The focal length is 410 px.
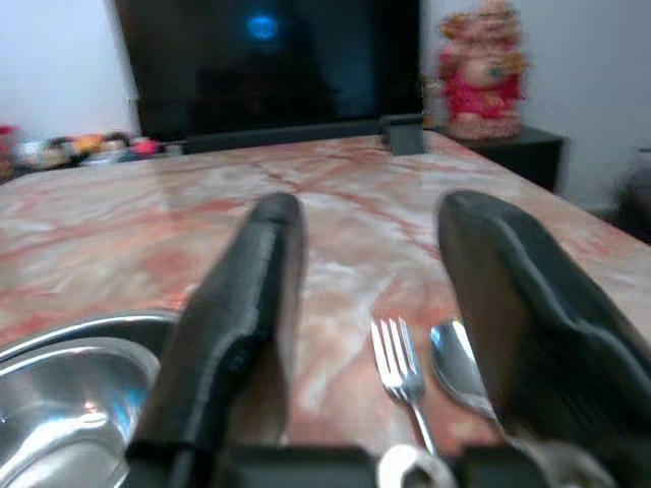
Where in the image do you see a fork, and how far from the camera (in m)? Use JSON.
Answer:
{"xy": [401, 362], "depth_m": 0.238}

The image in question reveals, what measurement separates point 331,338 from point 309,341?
1.4 centimetres

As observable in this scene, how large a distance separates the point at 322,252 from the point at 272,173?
1.074 feet

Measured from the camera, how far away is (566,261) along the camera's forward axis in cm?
6.5

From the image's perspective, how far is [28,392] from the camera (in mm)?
195

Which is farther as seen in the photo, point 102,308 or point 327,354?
point 102,308

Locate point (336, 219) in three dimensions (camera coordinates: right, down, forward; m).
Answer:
(0.010, -0.024, 0.455)

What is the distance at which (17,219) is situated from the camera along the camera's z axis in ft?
1.864

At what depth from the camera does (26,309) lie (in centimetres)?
33.3

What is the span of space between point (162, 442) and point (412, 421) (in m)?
0.172

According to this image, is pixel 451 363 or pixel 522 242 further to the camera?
pixel 451 363

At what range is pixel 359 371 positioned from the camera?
236 mm

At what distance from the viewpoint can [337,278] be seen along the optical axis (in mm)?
335

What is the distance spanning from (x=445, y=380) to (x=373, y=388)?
3.8 cm

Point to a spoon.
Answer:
(458, 364)

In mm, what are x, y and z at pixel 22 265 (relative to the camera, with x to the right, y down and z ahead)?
(-308, 25, 416)

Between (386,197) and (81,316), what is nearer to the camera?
(81,316)

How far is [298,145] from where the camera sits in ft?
2.811

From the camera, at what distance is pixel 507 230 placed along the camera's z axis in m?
0.071
